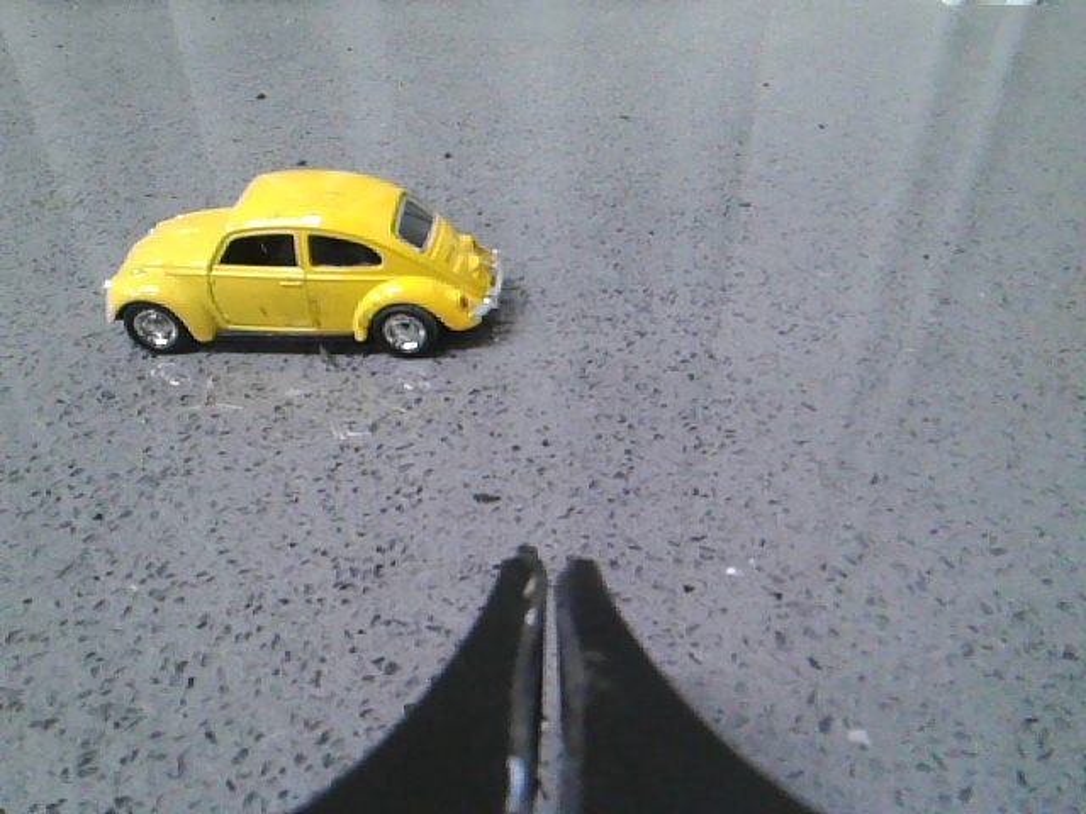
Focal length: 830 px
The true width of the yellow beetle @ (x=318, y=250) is 5 cm.
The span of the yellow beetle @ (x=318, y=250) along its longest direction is 11 cm.
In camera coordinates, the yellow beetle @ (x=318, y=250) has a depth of 22 cm.
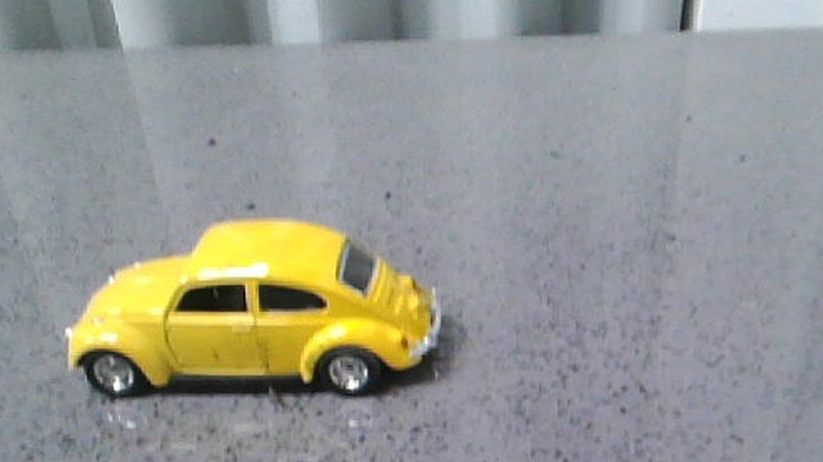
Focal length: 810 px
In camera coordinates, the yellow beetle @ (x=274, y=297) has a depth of 23 cm.
